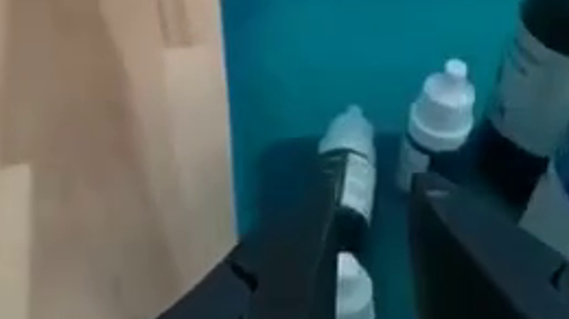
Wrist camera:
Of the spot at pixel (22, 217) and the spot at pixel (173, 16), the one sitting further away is the spot at pixel (173, 16).
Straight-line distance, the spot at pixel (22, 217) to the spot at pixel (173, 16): 10.1 centimeters.
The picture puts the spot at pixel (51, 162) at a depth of 22.3 centimeters.
